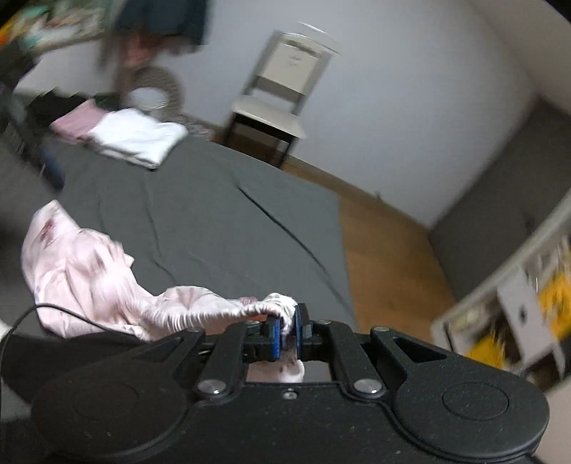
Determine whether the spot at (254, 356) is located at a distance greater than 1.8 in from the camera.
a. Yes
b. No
a
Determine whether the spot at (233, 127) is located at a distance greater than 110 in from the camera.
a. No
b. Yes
a
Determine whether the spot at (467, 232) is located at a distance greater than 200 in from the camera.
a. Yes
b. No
b
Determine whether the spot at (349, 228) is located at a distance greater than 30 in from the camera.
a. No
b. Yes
b
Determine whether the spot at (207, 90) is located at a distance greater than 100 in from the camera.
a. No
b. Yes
a
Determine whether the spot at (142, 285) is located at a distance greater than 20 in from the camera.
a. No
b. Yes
a
